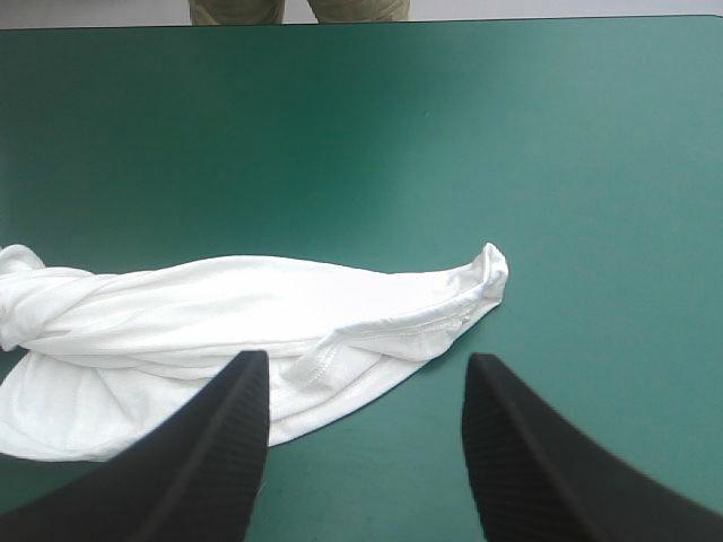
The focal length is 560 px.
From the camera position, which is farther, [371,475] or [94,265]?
[94,265]

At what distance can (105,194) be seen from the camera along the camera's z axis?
517mm

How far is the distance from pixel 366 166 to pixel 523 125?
148 mm

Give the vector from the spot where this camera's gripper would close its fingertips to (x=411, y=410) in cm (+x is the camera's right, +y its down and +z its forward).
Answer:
(3.4, 8.0, 25.7)

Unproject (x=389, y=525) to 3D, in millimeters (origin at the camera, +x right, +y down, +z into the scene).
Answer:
(18, 171, 343)

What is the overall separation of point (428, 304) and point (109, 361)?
243mm

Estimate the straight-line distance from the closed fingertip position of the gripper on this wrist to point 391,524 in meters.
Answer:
0.26

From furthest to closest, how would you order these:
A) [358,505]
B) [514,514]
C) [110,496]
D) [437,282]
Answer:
[437,282] → [358,505] → [514,514] → [110,496]

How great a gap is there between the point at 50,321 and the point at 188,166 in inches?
6.99

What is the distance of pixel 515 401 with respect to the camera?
0.10 meters

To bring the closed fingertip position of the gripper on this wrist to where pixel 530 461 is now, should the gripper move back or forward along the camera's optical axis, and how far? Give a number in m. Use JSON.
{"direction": "back", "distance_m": 0.041}

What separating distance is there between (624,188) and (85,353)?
0.45 meters

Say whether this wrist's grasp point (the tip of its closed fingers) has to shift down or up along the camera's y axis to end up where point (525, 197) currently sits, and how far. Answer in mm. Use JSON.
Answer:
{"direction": "up", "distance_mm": 72}

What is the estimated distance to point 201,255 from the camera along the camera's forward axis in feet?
1.53

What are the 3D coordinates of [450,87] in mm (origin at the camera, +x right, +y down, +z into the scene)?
(88, -154, 546)

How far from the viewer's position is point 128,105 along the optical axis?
0.58 meters

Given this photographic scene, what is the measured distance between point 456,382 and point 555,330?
0.08 meters

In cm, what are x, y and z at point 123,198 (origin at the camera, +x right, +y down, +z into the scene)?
(-21.6, -4.3, 51.3)

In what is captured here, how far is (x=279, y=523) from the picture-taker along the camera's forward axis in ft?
1.15

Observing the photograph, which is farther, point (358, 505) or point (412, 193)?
point (412, 193)

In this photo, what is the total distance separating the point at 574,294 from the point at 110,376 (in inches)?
13.66

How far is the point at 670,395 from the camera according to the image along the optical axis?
0.37m

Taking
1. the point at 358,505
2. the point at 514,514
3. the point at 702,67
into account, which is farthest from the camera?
the point at 702,67

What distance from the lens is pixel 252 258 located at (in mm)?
455

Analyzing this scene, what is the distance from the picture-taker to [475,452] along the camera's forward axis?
0.11 meters

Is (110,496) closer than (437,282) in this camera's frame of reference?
Yes

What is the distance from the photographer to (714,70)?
0.52 m
